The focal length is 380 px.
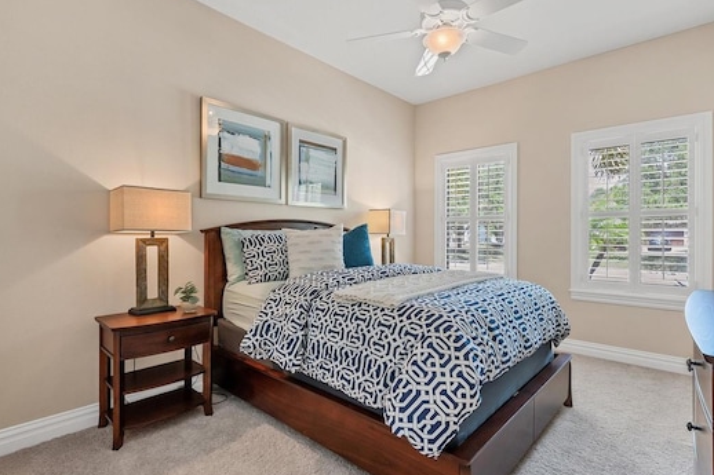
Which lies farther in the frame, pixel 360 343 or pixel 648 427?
pixel 648 427

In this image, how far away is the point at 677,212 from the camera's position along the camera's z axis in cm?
326

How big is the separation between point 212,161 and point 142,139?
1.66 feet

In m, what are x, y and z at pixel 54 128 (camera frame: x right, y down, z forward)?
(-1.78, -0.64, 2.26)

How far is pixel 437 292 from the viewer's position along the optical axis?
6.93 feet

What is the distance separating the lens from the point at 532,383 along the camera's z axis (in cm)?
213

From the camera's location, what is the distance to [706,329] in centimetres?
114

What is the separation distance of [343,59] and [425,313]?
3.05 metres

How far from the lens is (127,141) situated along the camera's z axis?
2.56m

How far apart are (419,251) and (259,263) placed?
2.74 meters

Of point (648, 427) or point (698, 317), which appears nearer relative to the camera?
point (698, 317)

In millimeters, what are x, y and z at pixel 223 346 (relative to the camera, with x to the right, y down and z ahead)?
(-982, 806, 2827)

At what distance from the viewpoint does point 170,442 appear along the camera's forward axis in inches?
85.1

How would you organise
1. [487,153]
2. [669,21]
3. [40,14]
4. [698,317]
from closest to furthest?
[698,317] → [40,14] → [669,21] → [487,153]

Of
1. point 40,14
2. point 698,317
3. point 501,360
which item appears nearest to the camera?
point 698,317

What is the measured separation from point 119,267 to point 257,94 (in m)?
1.79

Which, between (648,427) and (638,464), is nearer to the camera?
(638,464)

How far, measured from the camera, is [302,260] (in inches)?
115

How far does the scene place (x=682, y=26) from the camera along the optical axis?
3127mm

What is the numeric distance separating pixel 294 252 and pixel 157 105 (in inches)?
56.0

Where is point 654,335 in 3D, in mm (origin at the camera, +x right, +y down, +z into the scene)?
(2637, 868, 3331)

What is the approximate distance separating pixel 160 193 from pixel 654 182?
4013 millimetres

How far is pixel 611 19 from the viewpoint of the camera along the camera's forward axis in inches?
119
